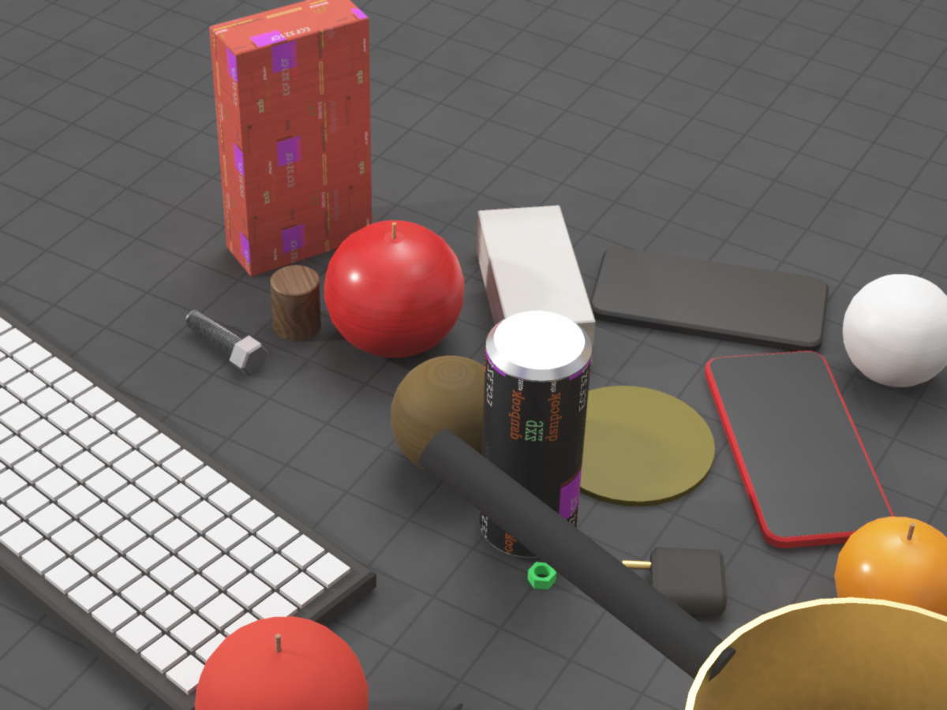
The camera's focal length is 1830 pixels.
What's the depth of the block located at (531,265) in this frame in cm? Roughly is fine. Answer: Looks like 112 cm.
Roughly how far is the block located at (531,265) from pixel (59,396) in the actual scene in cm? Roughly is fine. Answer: Straight line: 29 cm.
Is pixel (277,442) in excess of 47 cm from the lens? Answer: yes
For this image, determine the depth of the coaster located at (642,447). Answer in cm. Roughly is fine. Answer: Looks like 104 cm.
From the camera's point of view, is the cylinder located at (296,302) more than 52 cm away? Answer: yes
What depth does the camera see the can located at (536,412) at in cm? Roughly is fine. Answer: Close to 91 cm.
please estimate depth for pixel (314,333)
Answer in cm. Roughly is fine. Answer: That's 111 cm.
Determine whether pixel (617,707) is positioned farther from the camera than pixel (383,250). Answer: no
